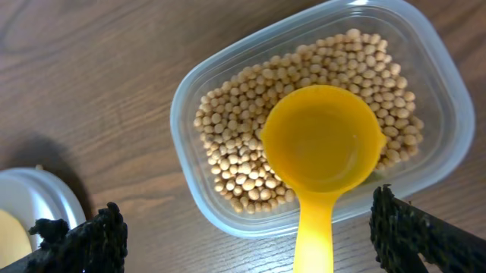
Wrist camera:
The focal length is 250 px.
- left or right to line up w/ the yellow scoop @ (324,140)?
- right
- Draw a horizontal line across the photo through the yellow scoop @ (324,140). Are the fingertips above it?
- no
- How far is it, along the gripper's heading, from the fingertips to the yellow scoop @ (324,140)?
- approximately 7.3 cm
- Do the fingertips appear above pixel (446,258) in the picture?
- yes
